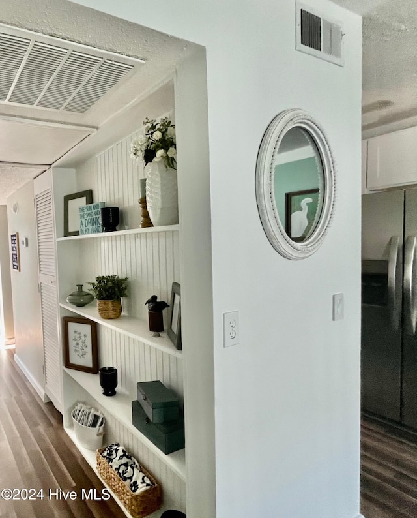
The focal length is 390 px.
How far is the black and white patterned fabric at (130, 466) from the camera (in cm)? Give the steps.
Endpoints: (107, 445), (146, 490)
True span ≈ 34.2 cm
Span in the image = √((146 - 107)² + (490 - 445)²) = 60 px
Depth = focal length · true span / span in the image = 390 · 34.2 / 60 = 222.3 cm
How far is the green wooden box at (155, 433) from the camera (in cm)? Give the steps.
Endpoints: (132, 401), (184, 447)
True span ≈ 30.8 cm
Span in the image = √((184 - 132)² + (447 - 401)²) = 69 px
Depth = focal length · true span / span in the image = 390 · 30.8 / 69 = 174.1 cm
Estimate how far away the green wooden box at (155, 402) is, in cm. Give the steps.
Endpoints: (137, 400), (179, 400)
True span ≈ 19.6 cm
Span in the image = 179 - 137 = 42 px
Depth = focal length · true span / span in the image = 390 · 19.6 / 42 = 182.0 cm
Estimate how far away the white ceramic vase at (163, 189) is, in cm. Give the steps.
Endpoints: (160, 160), (162, 226)
True span ≈ 27.5 cm
Span in the image = √((162 - 160)² + (226 - 160)²) = 66 px
Depth = focal length · true span / span in the image = 390 · 27.5 / 66 = 162.5 cm
